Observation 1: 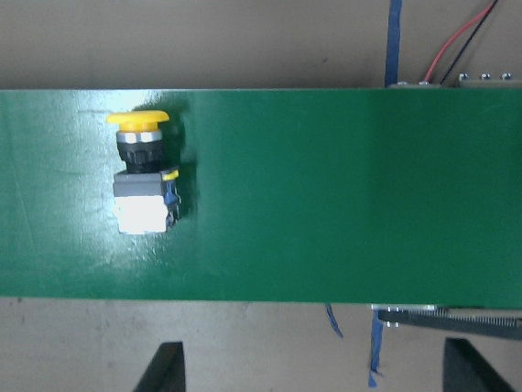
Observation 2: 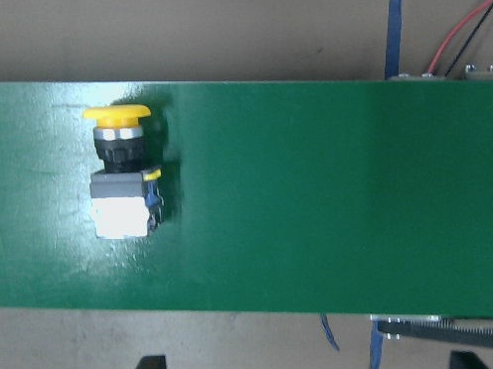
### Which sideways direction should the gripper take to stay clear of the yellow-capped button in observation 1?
right

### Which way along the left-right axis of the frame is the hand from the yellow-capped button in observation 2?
right

